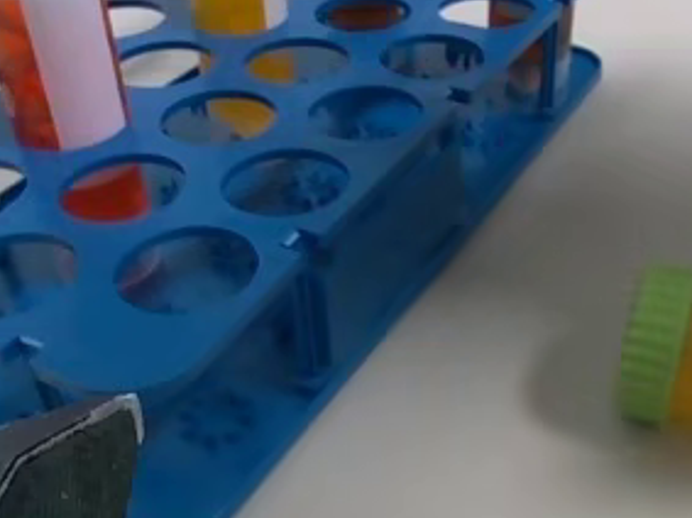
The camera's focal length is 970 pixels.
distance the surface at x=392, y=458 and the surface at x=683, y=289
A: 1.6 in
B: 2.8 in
B
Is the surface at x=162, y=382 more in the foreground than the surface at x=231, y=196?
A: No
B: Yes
B
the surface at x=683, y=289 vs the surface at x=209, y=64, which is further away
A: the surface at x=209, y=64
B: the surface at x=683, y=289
A
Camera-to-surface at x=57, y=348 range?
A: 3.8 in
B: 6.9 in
B
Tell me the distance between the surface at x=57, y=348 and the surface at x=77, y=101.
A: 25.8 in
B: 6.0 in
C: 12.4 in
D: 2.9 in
D
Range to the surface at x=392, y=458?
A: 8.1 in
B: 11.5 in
A
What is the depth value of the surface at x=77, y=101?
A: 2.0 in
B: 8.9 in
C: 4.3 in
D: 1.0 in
B
